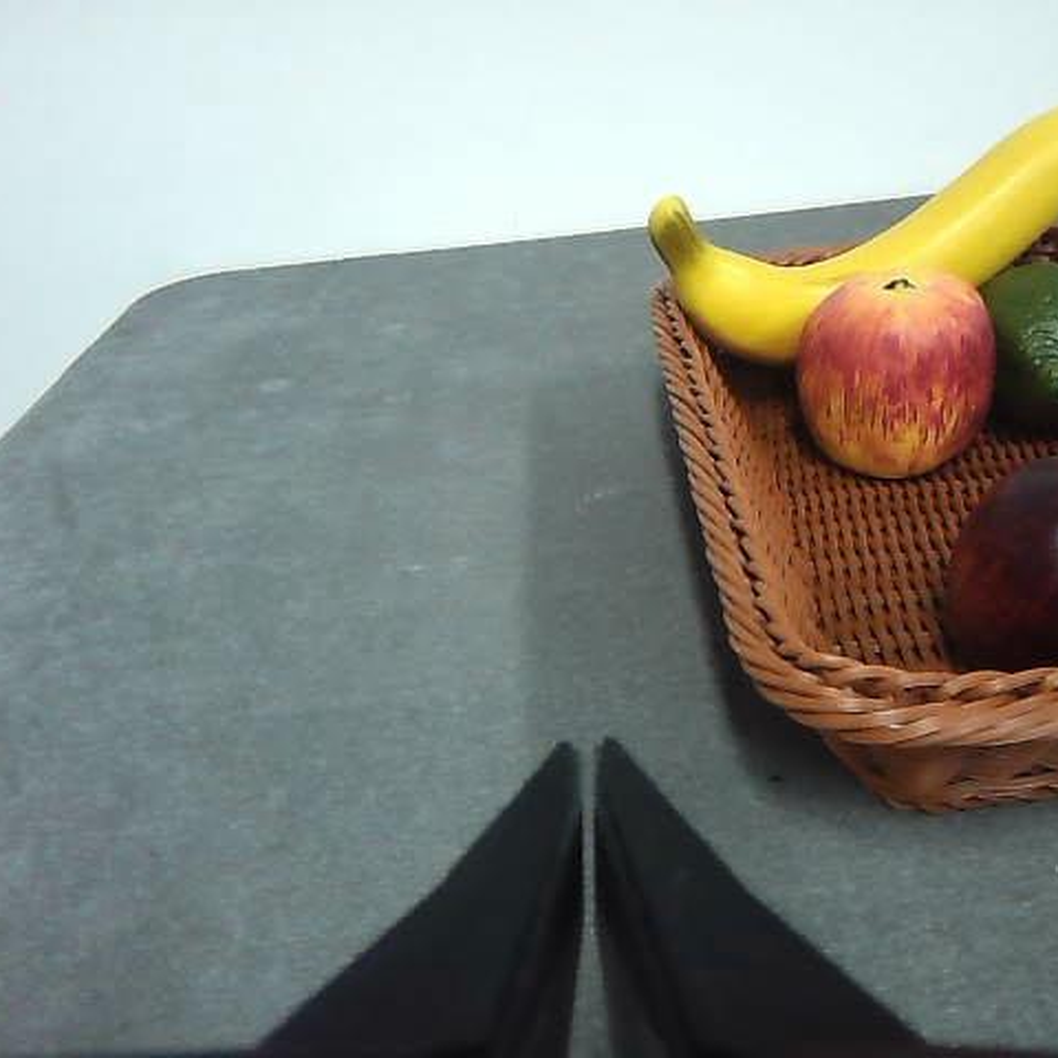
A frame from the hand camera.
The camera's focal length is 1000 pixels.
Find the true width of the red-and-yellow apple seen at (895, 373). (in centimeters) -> 6.7cm.
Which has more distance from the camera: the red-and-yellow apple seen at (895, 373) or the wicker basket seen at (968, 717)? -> The red-and-yellow apple.
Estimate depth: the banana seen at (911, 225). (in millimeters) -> 402mm.
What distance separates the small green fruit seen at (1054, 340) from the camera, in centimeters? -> 35.7cm.
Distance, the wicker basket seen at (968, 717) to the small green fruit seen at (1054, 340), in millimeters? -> 205mm.
